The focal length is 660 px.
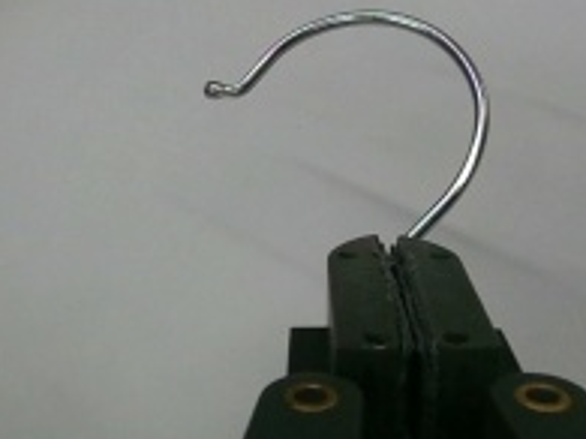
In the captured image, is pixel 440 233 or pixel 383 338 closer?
pixel 383 338

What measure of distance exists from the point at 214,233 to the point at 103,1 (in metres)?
0.11

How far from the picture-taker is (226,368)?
5.76 inches

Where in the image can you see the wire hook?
(458, 52)

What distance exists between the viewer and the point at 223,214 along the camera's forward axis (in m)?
0.17

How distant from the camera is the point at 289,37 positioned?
20.3cm

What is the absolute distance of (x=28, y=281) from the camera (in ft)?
0.57

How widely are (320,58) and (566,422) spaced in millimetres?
150

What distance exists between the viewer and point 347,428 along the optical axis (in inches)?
2.57

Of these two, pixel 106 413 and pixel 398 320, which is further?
pixel 106 413

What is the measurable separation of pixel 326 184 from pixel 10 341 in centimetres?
8.8

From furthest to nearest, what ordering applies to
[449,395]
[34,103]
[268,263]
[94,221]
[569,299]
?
[34,103] → [94,221] → [268,263] → [569,299] → [449,395]

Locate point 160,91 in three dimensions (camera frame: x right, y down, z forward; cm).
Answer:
(-4.0, -3.8, 20.3)

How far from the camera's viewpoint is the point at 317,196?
0.17m

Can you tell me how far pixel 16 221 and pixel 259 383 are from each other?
8.9 centimetres

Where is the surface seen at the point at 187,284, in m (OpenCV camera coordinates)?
(-0.025, 0.016, 0.162)

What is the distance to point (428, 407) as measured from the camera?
77 millimetres

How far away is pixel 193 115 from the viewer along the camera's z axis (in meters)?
0.19
